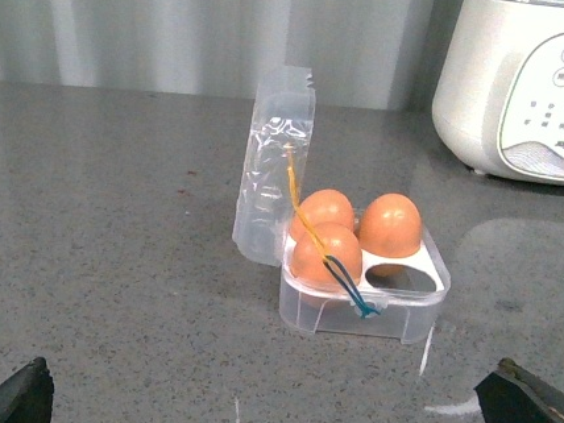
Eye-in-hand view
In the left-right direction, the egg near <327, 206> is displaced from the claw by 61mm right.
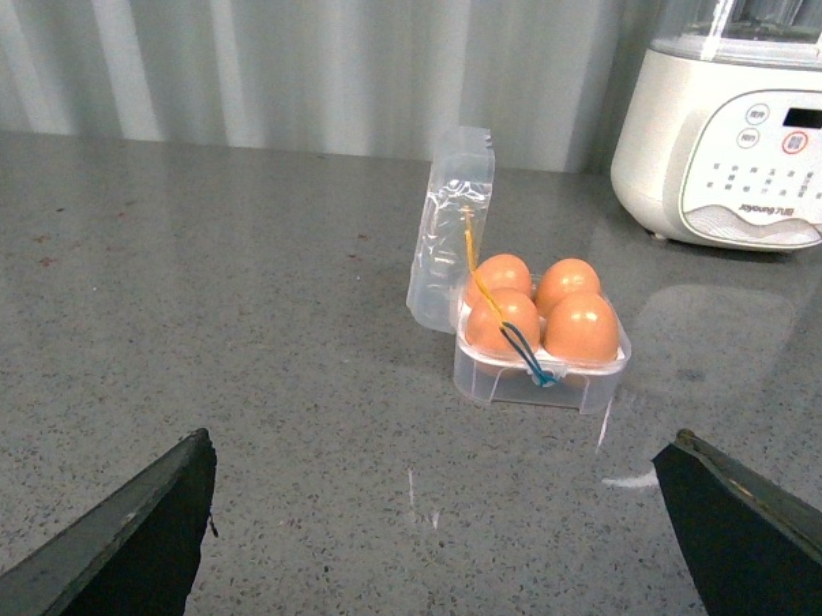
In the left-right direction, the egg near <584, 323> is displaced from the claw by 99mm right.
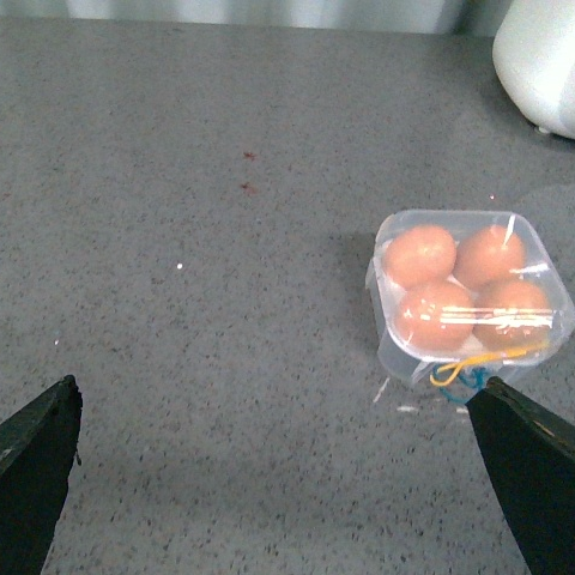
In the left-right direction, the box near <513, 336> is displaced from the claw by 146mm right.
